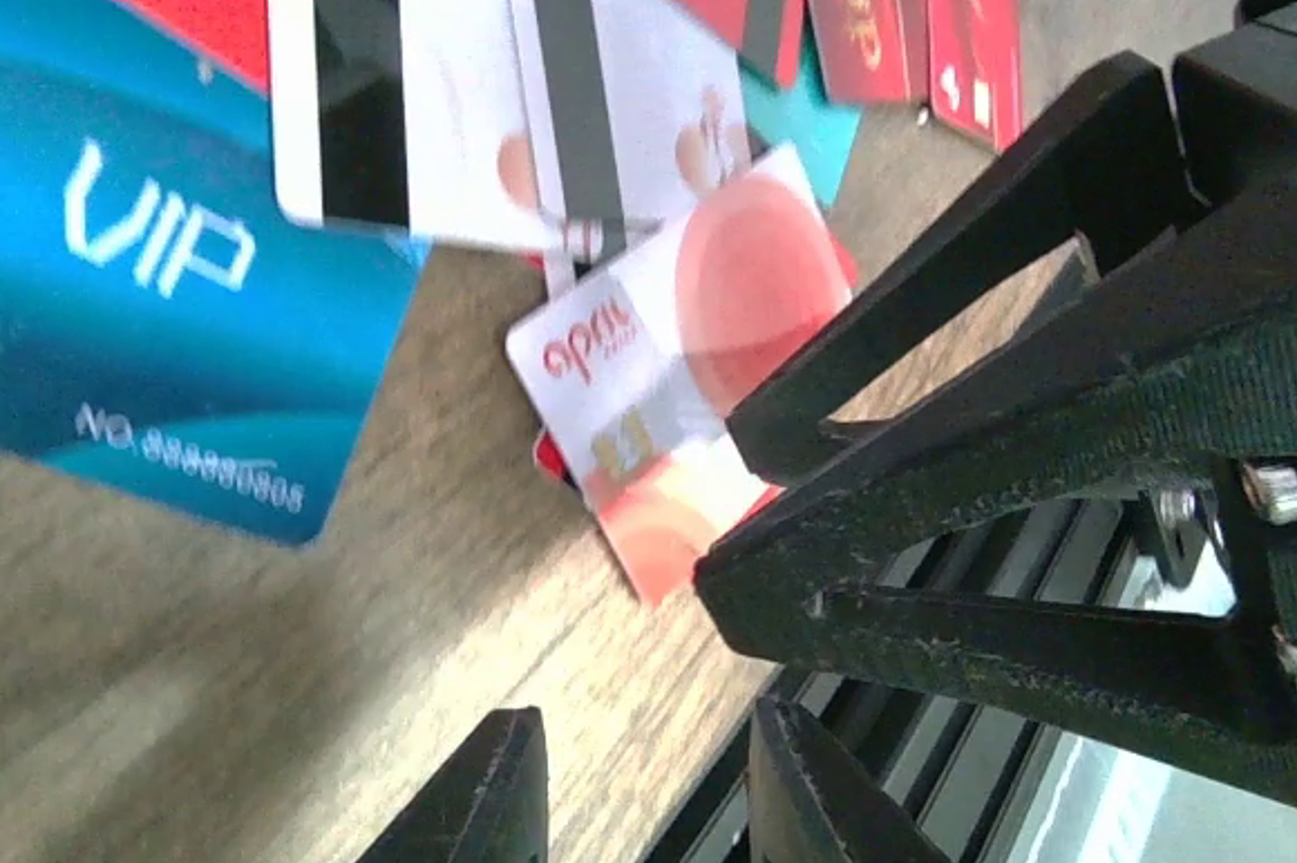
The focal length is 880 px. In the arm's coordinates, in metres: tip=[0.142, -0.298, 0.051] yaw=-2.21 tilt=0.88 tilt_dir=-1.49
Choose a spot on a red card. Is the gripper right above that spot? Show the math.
Red card: at (976, 41)
Where the gripper would land: (452, 702)
Offset right in the picture ~ 0.157 m
Offset up in the picture ~ 0.157 m
Picture right, in the arm's axes = (cos(yaw), sin(yaw)) = (cos(-2.21), sin(-2.21)) = (-0.597, -0.803)
Picture up, in the arm's axes = (-sin(yaw), cos(yaw)) = (0.803, -0.597)
Move = offset right * picture right + offset up * picture up = 0.157 * (-0.597, -0.803) + 0.157 * (0.803, -0.597) = (0.032, -0.220) m
New position = tip + move = (0.142, -0.298) + (0.032, -0.220) = (0.174, -0.518) m
Distance to move = sqrt(0.032**2 + (-0.220)**2) = 0.222 m
Lined up (within 0.02 m)? 0.222 >= 0.02, so no
